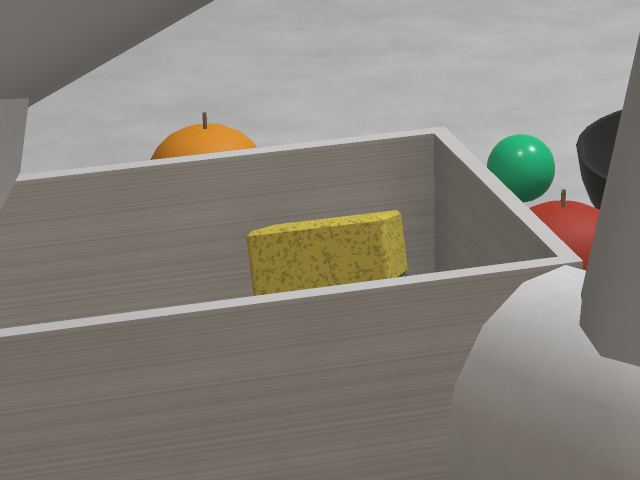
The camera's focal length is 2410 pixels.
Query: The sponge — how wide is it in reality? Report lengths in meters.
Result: 0.03 m
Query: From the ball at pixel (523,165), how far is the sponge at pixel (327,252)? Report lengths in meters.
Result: 0.38 m
